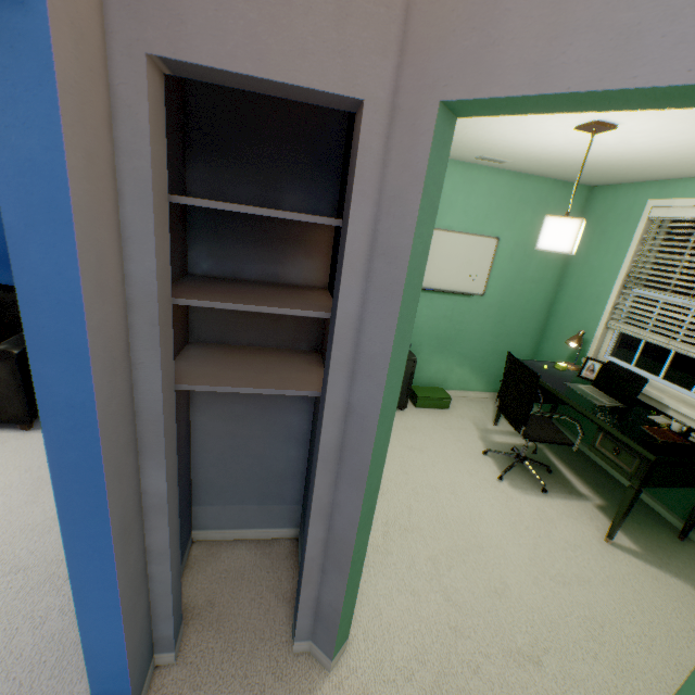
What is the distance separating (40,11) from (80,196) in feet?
0.91

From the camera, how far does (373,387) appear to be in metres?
1.06

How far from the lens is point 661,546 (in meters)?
2.43

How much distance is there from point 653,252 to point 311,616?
3.82 m

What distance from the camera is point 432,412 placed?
12.5 feet

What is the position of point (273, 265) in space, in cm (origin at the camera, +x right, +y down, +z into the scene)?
(-33, -36, 152)

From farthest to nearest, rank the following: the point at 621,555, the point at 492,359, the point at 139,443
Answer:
the point at 492,359 → the point at 621,555 → the point at 139,443

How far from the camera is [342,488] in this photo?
4.02ft

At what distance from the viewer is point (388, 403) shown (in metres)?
1.10

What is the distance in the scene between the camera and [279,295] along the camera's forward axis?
4.38 feet

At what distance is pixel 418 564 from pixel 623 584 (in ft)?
4.15

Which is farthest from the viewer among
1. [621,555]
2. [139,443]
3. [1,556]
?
[621,555]

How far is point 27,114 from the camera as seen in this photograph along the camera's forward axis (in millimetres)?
605

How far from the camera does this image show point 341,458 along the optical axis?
120 centimetres

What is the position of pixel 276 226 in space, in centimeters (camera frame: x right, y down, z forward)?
(-30, -51, 146)

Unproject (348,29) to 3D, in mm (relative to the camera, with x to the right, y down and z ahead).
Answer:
(1, -720, 788)

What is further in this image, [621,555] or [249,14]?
[621,555]

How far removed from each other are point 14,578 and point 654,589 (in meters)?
3.50

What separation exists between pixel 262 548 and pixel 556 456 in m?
2.82

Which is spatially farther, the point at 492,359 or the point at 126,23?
the point at 492,359

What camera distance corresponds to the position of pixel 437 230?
3506 millimetres

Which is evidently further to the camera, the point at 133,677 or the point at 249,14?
the point at 133,677

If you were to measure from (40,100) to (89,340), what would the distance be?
1.45ft
